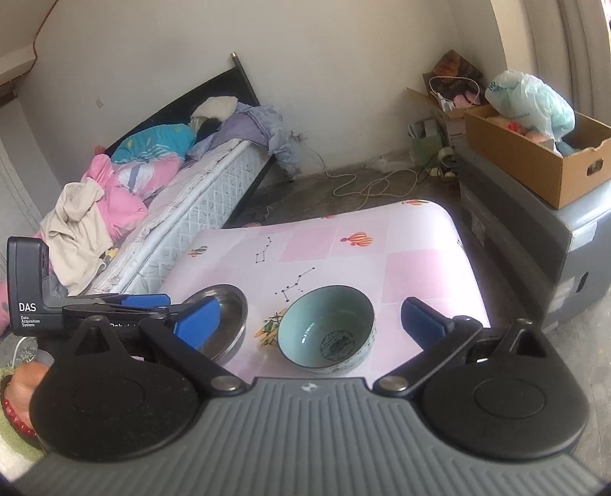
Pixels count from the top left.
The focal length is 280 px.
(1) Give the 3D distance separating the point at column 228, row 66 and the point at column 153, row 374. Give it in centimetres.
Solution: Straight-line distance, the point at column 228, row 66 to the point at column 153, row 374: 198.4 centimetres.
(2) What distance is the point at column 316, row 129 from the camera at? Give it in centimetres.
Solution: The point at column 316, row 129 is at a depth of 177.0 centimetres.
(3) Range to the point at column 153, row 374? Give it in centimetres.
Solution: The estimated depth of the point at column 153, row 374 from the camera is 5.3 centimetres.
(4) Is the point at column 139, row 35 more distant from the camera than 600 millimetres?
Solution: yes
